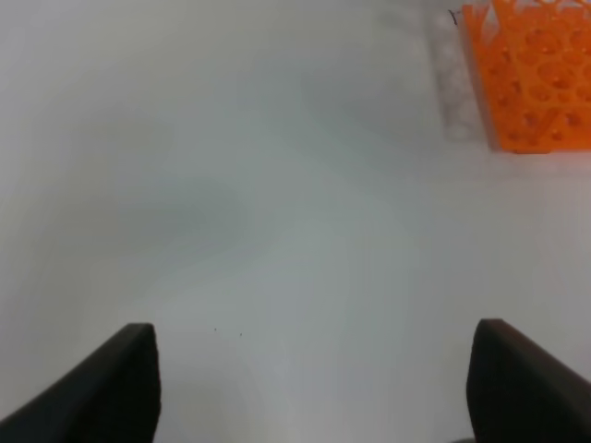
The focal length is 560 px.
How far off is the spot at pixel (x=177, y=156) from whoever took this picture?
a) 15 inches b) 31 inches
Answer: a
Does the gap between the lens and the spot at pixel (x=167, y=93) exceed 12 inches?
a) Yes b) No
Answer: a
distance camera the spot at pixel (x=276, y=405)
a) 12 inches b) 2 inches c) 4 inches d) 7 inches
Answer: a
